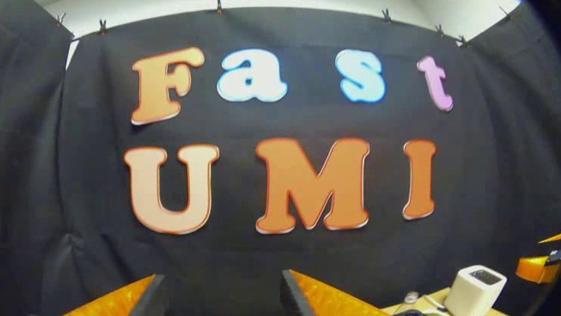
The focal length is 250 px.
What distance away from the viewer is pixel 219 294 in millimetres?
643

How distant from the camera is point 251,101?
2.531ft

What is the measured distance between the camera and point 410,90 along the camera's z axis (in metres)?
0.835

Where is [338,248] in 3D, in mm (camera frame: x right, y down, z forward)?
(197, 313, 703)

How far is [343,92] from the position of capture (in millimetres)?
803

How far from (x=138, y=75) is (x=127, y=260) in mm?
788

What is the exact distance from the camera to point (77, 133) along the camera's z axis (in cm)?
65.5

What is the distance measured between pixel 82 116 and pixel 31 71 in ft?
0.996

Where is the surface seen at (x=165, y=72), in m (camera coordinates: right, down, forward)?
(-0.408, -0.368, 0.777)

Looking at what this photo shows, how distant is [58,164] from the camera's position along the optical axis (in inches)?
23.30

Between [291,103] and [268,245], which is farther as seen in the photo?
[291,103]

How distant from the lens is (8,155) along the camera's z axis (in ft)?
1.141

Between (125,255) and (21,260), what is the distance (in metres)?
0.375

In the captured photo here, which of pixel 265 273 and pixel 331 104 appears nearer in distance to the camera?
pixel 265 273

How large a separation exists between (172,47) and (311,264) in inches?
40.29

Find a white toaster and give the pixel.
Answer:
(474, 293)

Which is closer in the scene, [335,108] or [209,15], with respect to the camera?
[335,108]

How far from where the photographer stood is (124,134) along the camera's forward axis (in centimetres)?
71.6
